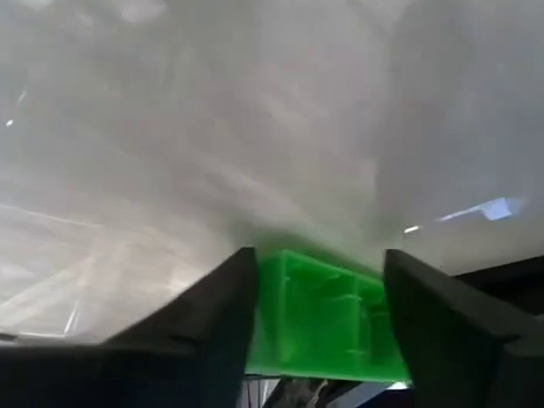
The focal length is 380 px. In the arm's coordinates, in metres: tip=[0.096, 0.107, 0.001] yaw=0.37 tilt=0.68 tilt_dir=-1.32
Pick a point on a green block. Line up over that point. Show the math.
Green block: pixel (319, 320)
Spot straight below the gripper: (324, 261)
Offset right in the image ≈ -0.001 m
Offset up in the image ≈ -0.004 m
Image right, in the arm's axes = (cos(yaw), sin(yaw)) = (cos(0.37), sin(0.37)) = (0.932, 0.362)
Image up, in the arm's axes = (-sin(yaw), cos(yaw)) = (-0.362, 0.932)
Move = offset right · image right + offset up · image up = -0.001 · (0.932, 0.362) + (-0.004) · (-0.362, 0.932) = (0.001, -0.004) m
New position = tip + move = (0.096, 0.107) + (0.001, -0.004) = (0.097, 0.103) m
Length of the move = √(0.001² + (-0.004)²) = 0.004 m
Lined up already (within 0.02 m)? 0.004 < 0.02, so yes
